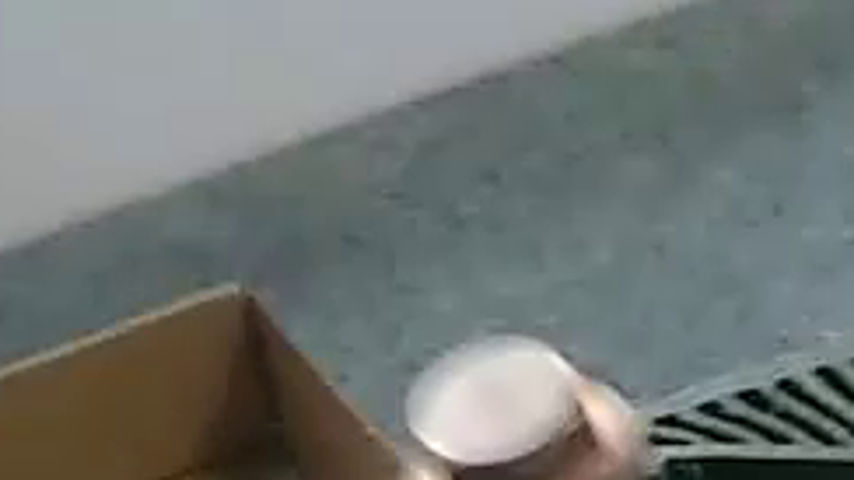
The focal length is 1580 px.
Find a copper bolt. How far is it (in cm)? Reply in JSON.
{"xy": [526, 471], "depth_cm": 13.6}
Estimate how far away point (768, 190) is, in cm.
52.8
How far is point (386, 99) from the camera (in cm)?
59.4
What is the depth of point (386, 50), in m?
0.584
